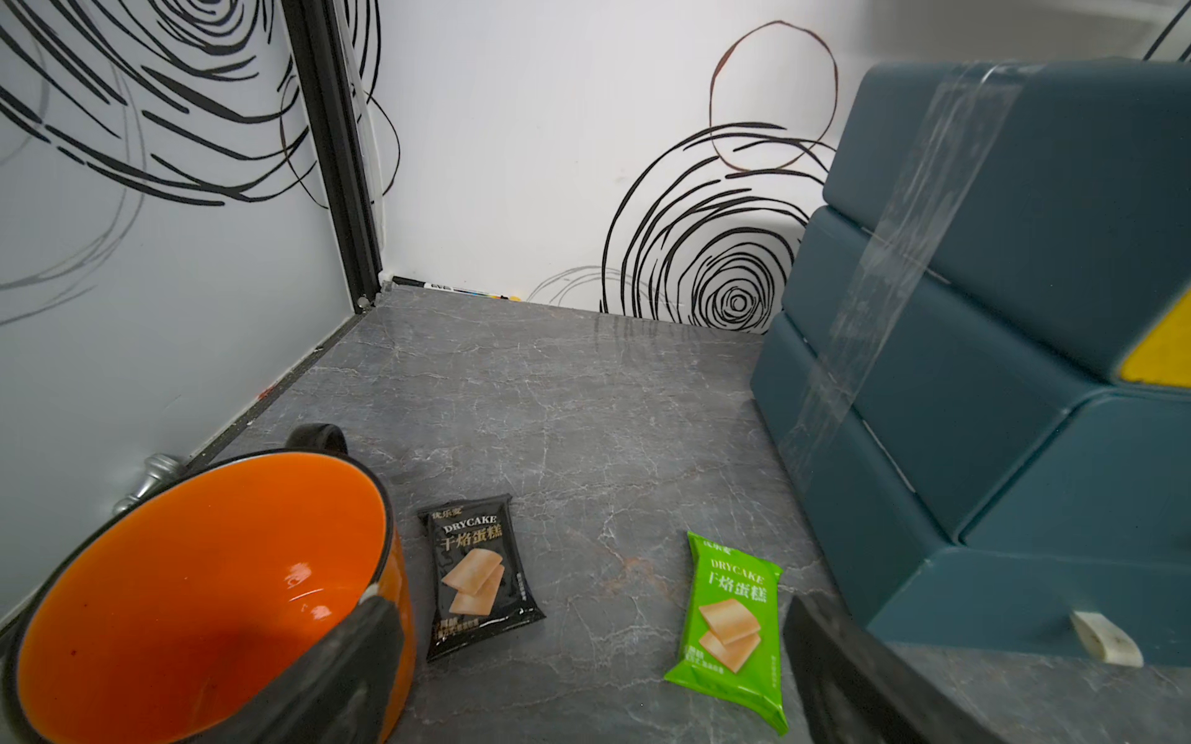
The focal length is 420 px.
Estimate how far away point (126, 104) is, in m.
0.250
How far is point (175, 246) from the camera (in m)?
0.285
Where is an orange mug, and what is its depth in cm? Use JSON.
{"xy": [225, 618], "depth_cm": 16.2}
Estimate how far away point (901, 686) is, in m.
0.064
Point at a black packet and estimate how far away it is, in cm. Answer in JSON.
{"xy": [465, 525], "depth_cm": 22.1}
